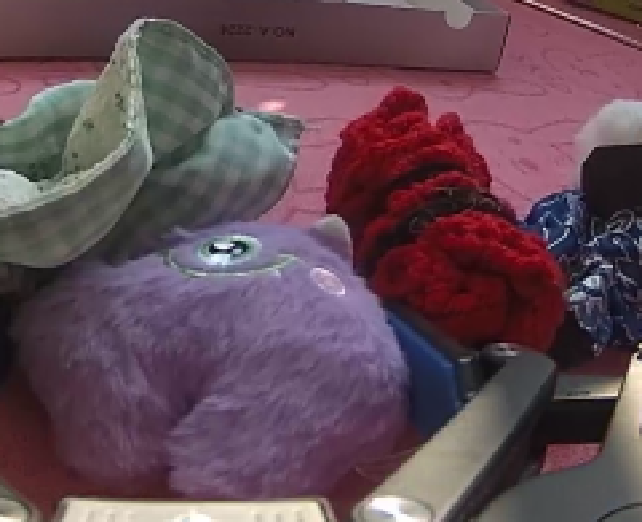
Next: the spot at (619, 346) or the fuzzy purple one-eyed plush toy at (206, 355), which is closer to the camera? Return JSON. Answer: {"answer": "fuzzy purple one-eyed plush toy at (206, 355)"}
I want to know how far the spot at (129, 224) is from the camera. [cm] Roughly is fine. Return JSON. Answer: {"answer_cm": 14}
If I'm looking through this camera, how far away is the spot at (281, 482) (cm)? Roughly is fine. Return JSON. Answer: {"answer_cm": 11}
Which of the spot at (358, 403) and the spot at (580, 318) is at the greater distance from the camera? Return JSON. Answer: {"answer": "spot at (580, 318)"}
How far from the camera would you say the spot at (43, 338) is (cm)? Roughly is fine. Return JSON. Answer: {"answer_cm": 12}
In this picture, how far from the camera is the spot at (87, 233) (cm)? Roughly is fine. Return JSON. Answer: {"answer_cm": 12}
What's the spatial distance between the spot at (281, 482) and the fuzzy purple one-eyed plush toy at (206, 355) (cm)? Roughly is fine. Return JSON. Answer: {"answer_cm": 3}
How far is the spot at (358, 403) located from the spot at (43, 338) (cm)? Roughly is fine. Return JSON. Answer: {"answer_cm": 6}
